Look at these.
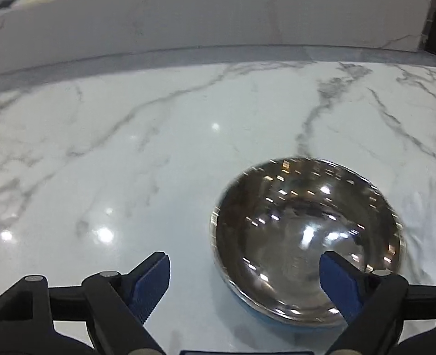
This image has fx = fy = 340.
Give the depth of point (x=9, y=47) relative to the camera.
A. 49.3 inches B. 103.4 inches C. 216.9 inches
A
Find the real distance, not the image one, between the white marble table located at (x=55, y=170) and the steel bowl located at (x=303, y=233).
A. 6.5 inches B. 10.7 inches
B
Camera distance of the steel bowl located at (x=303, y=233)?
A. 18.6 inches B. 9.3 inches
B
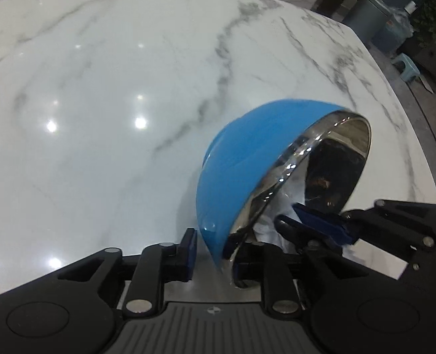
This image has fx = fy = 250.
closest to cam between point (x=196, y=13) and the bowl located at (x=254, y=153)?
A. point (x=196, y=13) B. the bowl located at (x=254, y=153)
B
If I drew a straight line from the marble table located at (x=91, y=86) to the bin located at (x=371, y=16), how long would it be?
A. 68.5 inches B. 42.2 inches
A
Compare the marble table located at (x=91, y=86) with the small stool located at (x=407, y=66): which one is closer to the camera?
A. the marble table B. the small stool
A
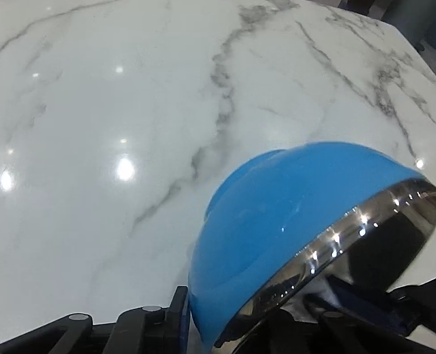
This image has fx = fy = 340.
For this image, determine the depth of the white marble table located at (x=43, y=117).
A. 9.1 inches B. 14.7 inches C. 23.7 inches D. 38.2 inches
A
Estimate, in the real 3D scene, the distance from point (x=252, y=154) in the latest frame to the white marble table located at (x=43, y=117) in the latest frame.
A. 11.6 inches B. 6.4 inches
B
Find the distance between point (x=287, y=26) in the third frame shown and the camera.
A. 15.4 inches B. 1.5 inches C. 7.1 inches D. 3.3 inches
A
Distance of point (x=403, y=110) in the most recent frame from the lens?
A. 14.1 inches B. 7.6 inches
A
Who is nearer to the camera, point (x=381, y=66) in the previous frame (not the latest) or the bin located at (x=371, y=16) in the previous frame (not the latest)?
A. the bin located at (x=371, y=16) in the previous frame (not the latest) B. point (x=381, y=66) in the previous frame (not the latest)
A
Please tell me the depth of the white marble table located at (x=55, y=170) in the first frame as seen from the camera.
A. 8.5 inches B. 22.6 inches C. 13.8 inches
C
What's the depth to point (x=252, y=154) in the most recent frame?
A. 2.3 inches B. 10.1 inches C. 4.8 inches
B
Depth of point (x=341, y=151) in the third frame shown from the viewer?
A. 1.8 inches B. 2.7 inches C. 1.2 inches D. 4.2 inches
D
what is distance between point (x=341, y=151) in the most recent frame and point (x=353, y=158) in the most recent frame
0.2 inches.
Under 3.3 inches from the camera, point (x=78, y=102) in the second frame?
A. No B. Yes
A
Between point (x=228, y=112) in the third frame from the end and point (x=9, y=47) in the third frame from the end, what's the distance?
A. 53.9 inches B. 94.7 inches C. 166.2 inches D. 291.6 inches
A
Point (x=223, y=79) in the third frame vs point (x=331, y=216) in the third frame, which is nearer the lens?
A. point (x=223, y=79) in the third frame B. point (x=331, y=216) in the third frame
B
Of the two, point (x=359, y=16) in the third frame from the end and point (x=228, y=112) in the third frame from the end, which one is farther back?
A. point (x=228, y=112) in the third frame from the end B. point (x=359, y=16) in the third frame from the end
B
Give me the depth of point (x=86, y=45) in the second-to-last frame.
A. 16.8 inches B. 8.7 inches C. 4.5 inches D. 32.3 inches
B
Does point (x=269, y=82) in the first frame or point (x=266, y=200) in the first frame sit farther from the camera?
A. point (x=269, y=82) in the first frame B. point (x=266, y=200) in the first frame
A
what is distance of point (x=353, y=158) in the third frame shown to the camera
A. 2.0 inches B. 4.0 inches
B
